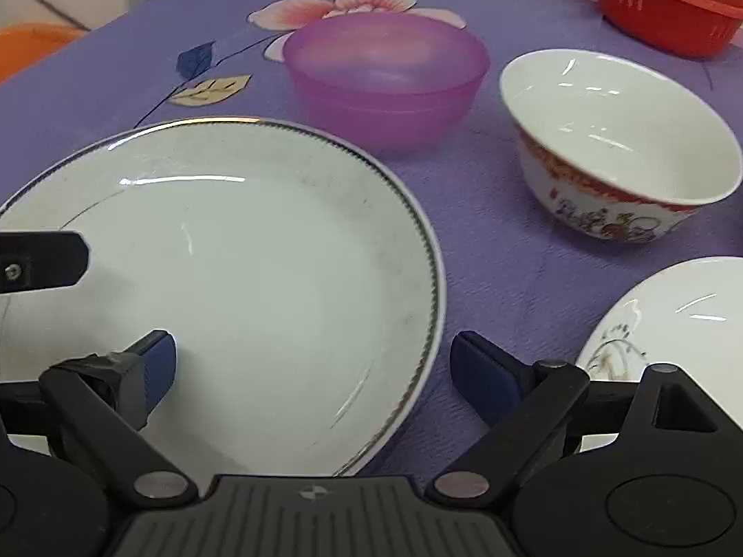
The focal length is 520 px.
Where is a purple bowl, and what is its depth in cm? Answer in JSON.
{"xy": [389, 53], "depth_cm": 27.4}
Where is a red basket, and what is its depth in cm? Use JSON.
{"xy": [680, 19], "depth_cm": 31.4}
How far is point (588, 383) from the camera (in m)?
0.081
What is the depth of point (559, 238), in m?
0.198
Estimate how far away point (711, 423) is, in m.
0.061
